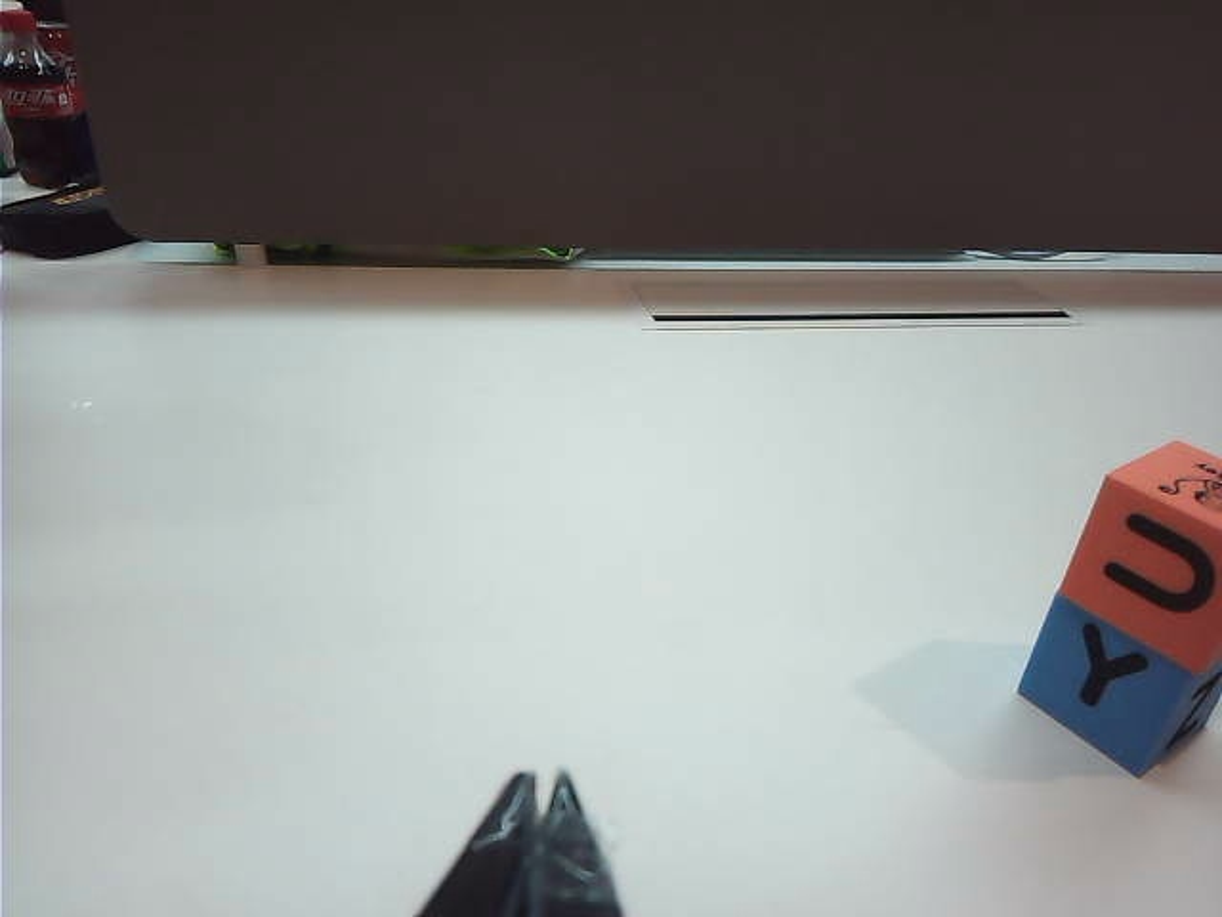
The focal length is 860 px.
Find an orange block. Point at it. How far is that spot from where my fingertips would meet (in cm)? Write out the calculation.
Where the fingertips would meet: at (542, 808), depth ≈ 9.5 cm
Orange block: at (1148, 558), depth ≈ 28.5 cm
Ahead = object depth − fingertip depth = 28.5 − 9.5 = 19.0 cm
Right of the fingertips ≈ 18.0 cm
Down from the fingertips ≈ -0.6 cm
Distance = √(ahead² + right² + down²) = √(19.0² + 18.0² + (-0.6)²) = 26.2 cm
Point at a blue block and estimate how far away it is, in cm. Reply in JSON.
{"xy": [1131, 702], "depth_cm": 30.2}
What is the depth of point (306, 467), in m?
0.451
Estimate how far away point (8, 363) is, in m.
0.531
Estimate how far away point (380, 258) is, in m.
0.743
